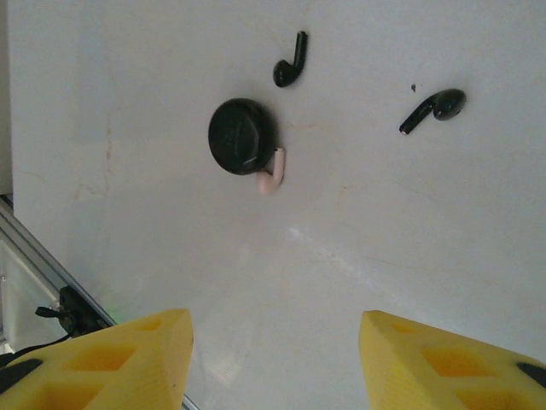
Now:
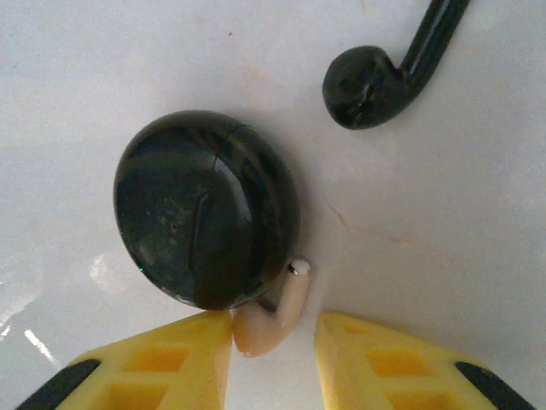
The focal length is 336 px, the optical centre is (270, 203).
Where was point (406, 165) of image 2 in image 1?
[306, 96]
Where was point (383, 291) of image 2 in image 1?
[312, 148]
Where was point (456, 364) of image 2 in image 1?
on the gripper
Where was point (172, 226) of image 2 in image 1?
[230, 136]
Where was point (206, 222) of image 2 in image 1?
[240, 130]
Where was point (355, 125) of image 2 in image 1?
[282, 85]
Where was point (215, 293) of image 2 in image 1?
[247, 158]
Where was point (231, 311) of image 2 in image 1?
[257, 174]
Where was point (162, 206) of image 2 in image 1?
[225, 130]
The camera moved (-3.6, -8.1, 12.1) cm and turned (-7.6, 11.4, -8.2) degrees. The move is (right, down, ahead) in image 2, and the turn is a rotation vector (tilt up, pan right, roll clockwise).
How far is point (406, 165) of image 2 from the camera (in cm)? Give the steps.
Same point in image 1: (306, 96)
Lens distortion: small
Without the rotation = (306, 96) rotated by (7.6, -11.4, 8.2) degrees = (258, 47)
Parallax in x = 258 − 406 = -148 px
Pixels from centre = 258 − 270 = -12 px
Depth = (focal length × move right − pixels from centre × move ahead) / parallax = (336 × (-3.6) − (-12) × 12.1) / (-148) = (-1209.6 − (-145.2)) / (-148) = -1064.4 / (-148) = 7.2 cm
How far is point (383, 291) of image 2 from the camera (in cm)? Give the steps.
Same point in image 1: (312, 148)
Lens distortion: small
Without the rotation = (312, 148) rotated by (7.6, -11.4, 8.2) degrees = (256, 104)
Parallax in y = 104 − 291 = -187 px
Pixels from centre = 104 − 203 = -99 px
Depth = (focal length × move down − pixels from centre × move ahead) / parallax = (336 × (-8.1) − (-99) × 12.1) / (-187) = (-2721.6 − (-1197.9)) / (-187) = -1523.7 / (-187) = 8.1 cm
